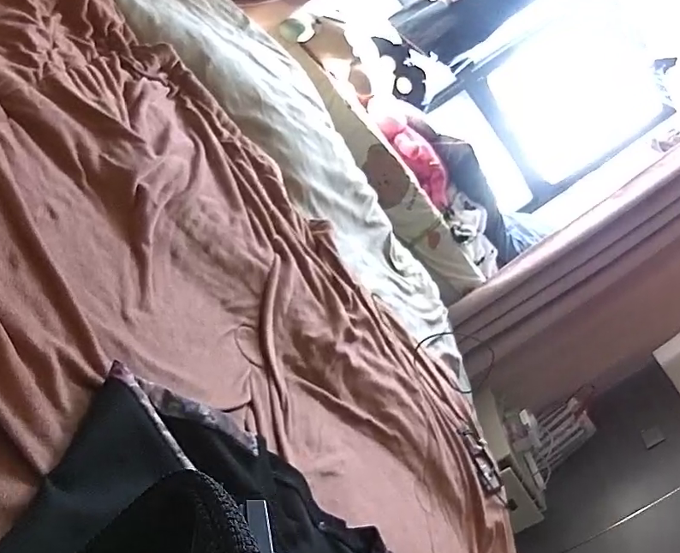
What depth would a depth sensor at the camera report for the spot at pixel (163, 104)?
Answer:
approximately 734 mm
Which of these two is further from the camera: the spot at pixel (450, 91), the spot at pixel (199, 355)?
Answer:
the spot at pixel (450, 91)
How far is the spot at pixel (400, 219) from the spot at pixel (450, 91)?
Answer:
approximately 1085 mm
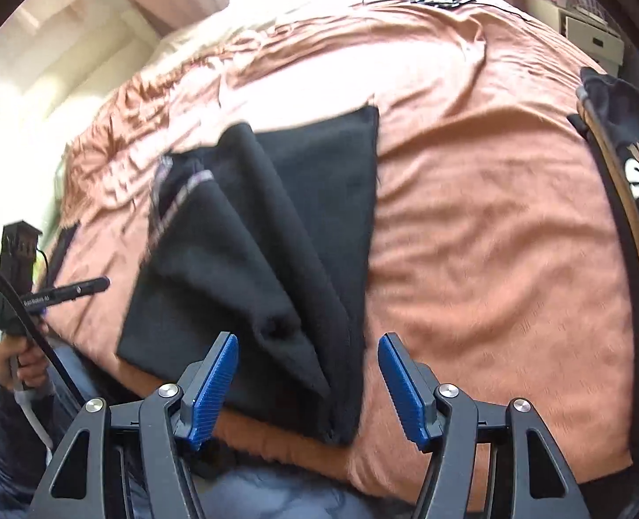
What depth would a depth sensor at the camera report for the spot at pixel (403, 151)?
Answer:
approximately 319 mm
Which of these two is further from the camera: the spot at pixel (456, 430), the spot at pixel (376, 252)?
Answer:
the spot at pixel (376, 252)
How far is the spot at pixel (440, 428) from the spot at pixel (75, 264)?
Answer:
approximately 974 mm
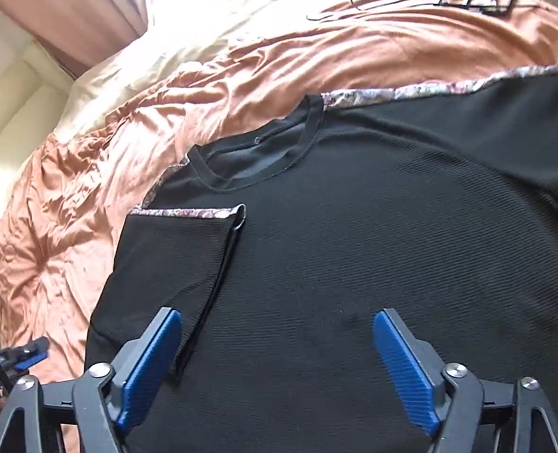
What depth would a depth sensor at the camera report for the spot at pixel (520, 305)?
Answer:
approximately 163 mm
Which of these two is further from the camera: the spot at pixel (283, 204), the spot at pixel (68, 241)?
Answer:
the spot at pixel (68, 241)
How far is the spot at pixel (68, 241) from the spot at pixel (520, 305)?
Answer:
approximately 821 mm
